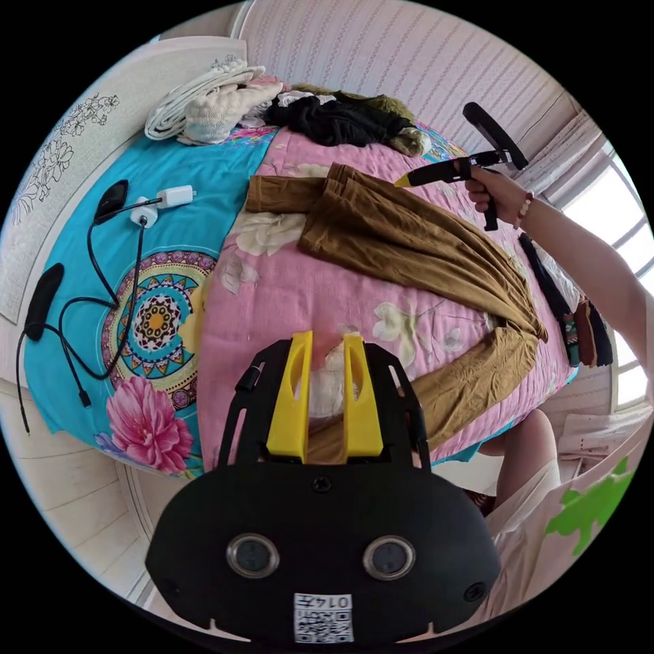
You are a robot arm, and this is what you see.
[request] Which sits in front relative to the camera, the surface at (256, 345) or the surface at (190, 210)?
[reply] The surface at (256, 345), I think.
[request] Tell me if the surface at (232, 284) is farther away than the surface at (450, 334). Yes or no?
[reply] No.
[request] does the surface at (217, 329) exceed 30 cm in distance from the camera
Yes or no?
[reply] No.
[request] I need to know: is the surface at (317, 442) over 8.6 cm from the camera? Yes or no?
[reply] Yes.
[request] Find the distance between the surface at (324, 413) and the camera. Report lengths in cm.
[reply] Looks like 16.2 cm.
